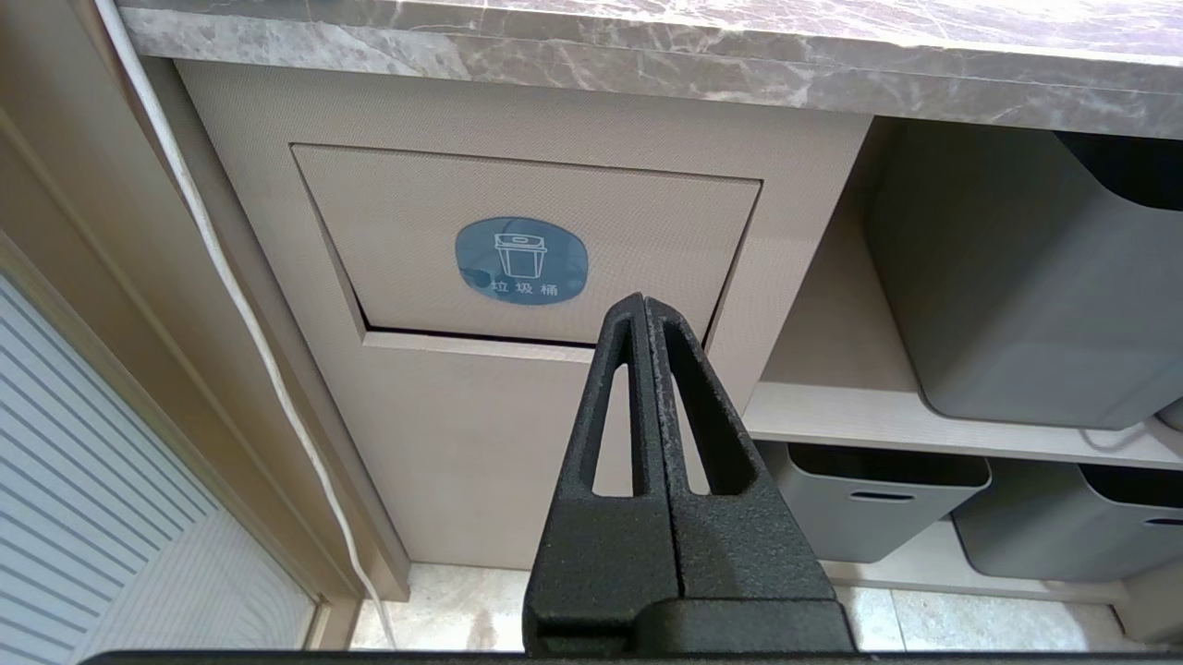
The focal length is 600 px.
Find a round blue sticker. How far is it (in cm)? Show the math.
Location: (519, 257)
Opposite edges: (457, 261), (587, 261)
Apparent size = 587 − 457 = 130 px
True size ≈ 9.8 cm
Distance = focal length × true size ÷ apparent size = 600 × 9.8 ÷ 130 = 45.2 cm
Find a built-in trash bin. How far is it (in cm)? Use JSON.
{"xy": [869, 497], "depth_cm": 73.7}
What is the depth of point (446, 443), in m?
0.653
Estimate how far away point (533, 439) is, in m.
0.631
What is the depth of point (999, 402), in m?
0.608
